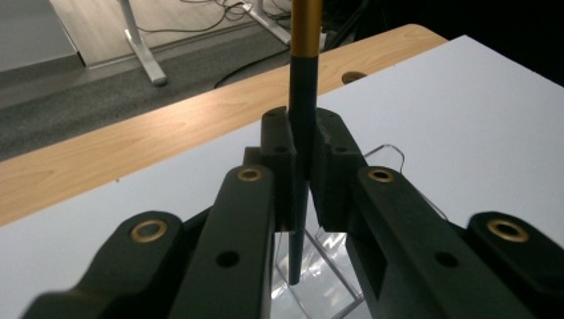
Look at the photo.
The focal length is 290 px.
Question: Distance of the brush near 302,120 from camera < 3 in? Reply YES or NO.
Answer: NO

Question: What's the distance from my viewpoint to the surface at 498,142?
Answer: roughly 13.9 in

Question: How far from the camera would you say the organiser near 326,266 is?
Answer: roughly 9.4 in

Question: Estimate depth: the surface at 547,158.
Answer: roughly 13.5 in

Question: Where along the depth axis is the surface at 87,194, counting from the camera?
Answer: roughly 10.3 in

